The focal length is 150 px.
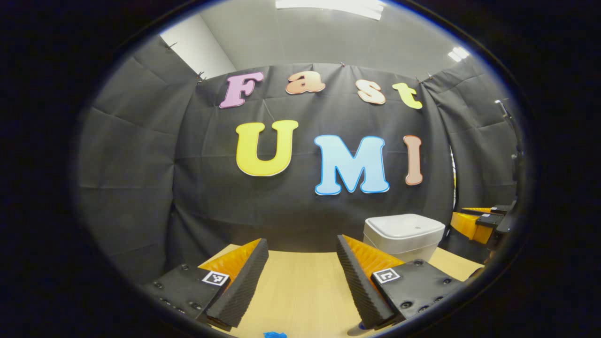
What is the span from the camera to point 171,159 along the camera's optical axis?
0.750m

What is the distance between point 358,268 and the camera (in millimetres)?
77

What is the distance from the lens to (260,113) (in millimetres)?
828

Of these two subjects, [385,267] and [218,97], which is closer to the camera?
[385,267]

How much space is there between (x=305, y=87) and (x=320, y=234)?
1041 mm

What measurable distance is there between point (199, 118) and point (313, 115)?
78.4 cm

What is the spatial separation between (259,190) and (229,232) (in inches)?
13.58

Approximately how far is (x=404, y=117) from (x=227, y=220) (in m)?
1.396

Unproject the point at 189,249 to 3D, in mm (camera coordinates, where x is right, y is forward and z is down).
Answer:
(-799, 716, 630)

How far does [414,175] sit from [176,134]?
1662 mm

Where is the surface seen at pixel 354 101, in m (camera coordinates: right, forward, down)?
(0.358, 0.840, -0.537)

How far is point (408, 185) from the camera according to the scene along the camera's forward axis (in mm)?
755

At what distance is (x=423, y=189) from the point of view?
2.494 feet

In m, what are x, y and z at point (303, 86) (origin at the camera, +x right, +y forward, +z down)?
(0.018, 0.867, -0.667)

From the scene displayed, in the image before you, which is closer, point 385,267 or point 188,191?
point 385,267

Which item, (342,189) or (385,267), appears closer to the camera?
(385,267)

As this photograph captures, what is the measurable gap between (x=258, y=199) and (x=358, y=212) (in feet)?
1.772

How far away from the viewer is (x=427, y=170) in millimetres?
773

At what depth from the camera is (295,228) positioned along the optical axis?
732 millimetres

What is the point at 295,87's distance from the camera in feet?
2.837

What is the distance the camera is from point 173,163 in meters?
0.767
